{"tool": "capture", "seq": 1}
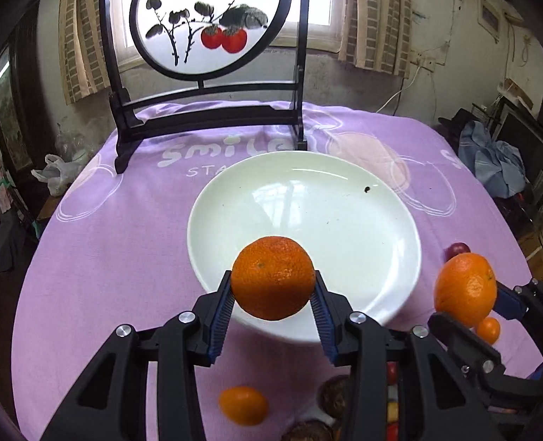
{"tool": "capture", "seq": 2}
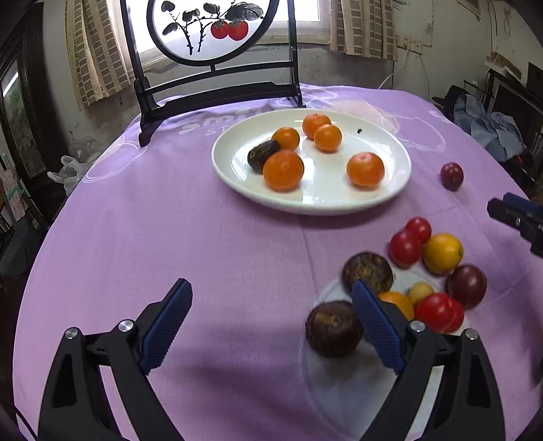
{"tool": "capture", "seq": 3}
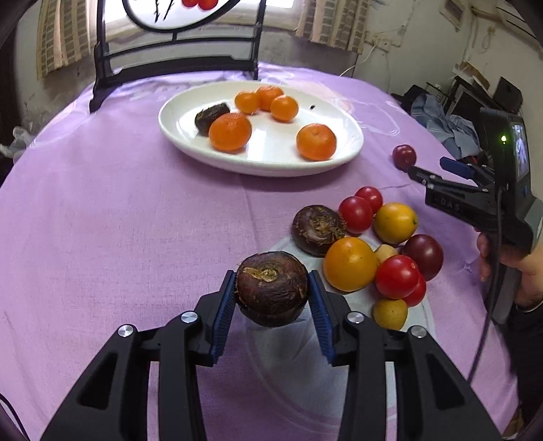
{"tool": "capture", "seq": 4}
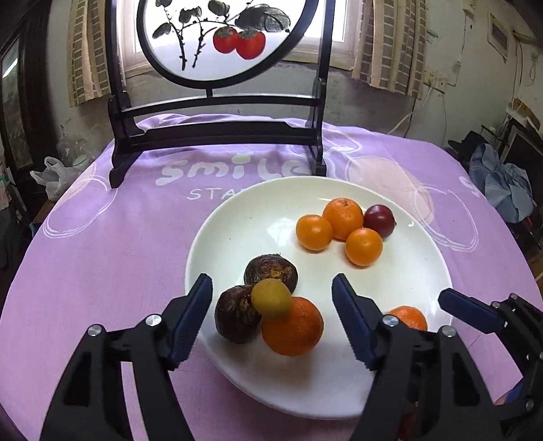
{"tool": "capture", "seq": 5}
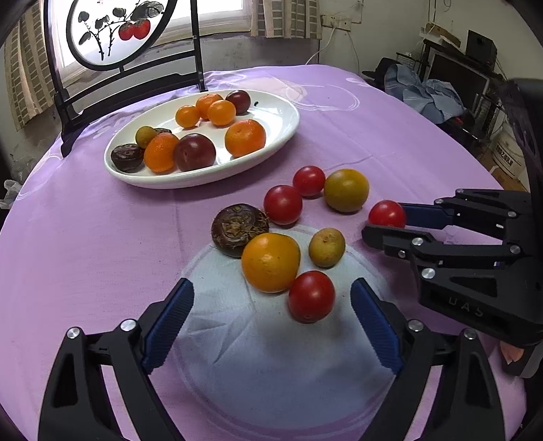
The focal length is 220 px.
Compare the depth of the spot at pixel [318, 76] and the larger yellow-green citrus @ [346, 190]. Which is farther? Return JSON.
{"result": "spot at pixel [318, 76]"}
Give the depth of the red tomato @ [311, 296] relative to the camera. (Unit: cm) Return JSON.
{"result_cm": 11.3}
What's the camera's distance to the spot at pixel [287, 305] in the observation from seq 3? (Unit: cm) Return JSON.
{"result_cm": 9.8}
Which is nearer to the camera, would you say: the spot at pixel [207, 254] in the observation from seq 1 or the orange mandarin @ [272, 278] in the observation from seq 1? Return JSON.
{"result": "orange mandarin @ [272, 278] in the observation from seq 1"}
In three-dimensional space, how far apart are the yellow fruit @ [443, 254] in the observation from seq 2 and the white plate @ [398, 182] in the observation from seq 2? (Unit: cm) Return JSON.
{"result_cm": 9.5}
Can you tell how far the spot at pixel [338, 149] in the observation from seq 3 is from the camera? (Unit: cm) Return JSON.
{"result_cm": 24.9}
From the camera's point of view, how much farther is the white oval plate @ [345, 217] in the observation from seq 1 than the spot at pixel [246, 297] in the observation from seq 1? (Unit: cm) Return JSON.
{"result_cm": 16.2}
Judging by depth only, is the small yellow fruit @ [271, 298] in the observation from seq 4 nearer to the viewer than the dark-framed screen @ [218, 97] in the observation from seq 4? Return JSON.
{"result": true}
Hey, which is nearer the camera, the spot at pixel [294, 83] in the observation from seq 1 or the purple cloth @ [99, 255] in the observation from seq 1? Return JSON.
{"result": "purple cloth @ [99, 255] in the observation from seq 1"}
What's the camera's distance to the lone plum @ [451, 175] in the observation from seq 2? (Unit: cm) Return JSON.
{"result_cm": 21.8}
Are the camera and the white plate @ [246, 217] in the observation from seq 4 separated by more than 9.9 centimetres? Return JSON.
{"result": true}
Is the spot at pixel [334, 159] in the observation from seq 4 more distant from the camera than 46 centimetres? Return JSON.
{"result": false}
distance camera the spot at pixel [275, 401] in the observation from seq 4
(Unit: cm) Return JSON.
{"result_cm": 9.7}
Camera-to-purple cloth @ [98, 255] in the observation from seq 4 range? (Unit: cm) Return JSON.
{"result_cm": 19.3}
